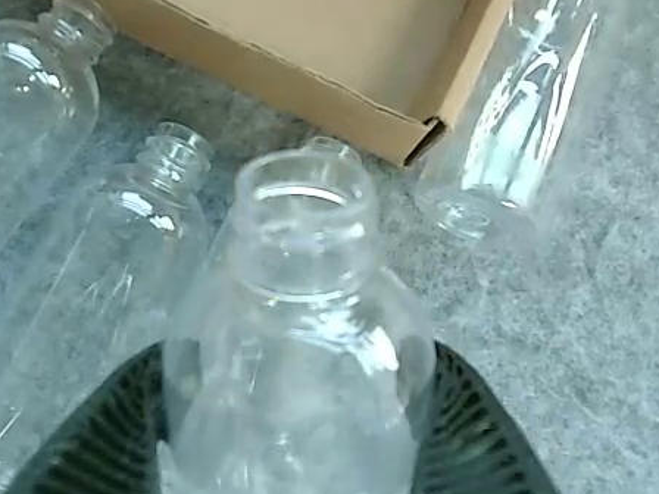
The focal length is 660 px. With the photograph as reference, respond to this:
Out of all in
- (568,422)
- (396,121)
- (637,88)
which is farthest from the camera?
(637,88)

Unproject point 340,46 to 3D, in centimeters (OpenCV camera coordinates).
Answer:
(0.4, -6.9, 22.7)

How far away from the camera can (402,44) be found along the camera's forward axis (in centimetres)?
23.0

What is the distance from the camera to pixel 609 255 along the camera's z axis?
0.228 meters

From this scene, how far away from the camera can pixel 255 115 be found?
0.719 feet

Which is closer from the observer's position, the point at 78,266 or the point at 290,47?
the point at 78,266

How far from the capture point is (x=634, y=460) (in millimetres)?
215

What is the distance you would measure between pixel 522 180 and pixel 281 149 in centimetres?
8.3

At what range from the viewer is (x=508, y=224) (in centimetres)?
22.5

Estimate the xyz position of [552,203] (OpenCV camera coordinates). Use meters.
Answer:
(0.076, -0.015, 0.228)

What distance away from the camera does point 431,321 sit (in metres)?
0.215

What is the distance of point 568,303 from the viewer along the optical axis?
22.2cm

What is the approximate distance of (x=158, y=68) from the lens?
218mm

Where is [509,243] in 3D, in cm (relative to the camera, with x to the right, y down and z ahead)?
(6.0, -0.1, 22.4)

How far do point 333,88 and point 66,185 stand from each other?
8.9 cm

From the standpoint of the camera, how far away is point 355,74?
0.226 metres

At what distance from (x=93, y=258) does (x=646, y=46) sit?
210mm

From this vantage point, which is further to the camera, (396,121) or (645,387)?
(645,387)

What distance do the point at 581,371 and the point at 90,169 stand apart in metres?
0.170

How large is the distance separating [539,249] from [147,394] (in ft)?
0.509

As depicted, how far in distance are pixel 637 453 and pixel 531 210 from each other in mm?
84

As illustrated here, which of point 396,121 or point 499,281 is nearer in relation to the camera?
point 396,121

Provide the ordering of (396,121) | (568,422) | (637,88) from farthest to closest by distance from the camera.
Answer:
1. (637,88)
2. (568,422)
3. (396,121)
